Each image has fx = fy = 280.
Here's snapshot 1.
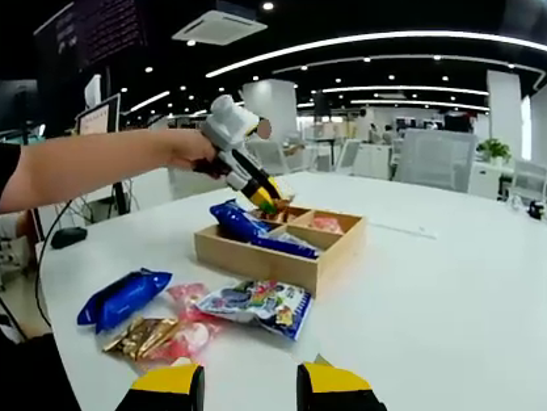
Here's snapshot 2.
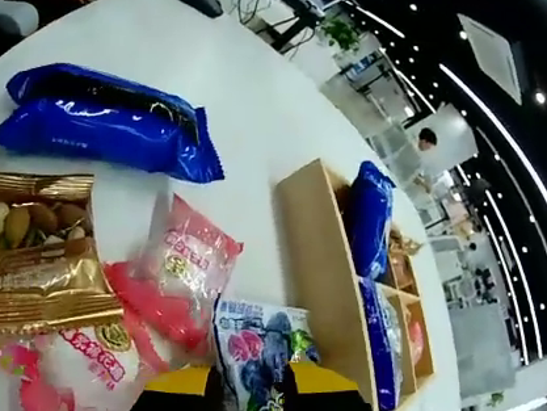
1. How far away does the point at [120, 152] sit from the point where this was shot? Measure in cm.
10.6 centimeters.
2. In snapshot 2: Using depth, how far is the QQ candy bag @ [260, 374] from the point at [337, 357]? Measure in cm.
6.8 centimeters.
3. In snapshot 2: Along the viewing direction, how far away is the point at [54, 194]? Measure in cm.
8.8 centimeters.
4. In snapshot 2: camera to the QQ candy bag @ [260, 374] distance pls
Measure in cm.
10.3 centimeters.
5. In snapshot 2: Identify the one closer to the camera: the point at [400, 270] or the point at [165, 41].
The point at [165, 41].
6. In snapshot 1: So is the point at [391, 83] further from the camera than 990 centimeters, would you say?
Nope.
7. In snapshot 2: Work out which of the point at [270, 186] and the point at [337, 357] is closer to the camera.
The point at [337, 357].
